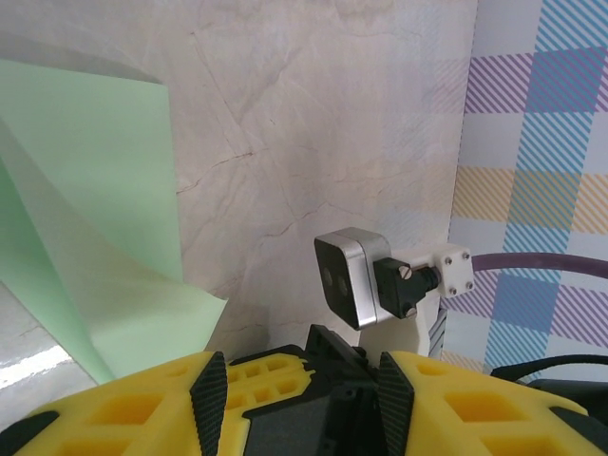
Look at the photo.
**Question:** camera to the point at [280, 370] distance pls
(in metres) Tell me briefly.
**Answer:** The range from the camera to the point at [280, 370] is 0.176 metres.

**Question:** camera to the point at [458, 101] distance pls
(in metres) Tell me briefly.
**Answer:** The range from the camera to the point at [458, 101] is 0.516 metres.

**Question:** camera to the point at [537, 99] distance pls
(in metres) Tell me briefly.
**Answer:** The range from the camera to the point at [537, 99] is 0.556 metres.

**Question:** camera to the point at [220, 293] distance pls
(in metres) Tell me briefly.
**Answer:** The range from the camera to the point at [220, 293] is 0.182 metres.

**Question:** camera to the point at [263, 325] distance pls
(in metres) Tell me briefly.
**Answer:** The range from the camera to the point at [263, 325] is 0.215 metres.

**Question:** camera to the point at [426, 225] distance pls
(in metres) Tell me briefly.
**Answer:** The range from the camera to the point at [426, 225] is 0.478 metres.

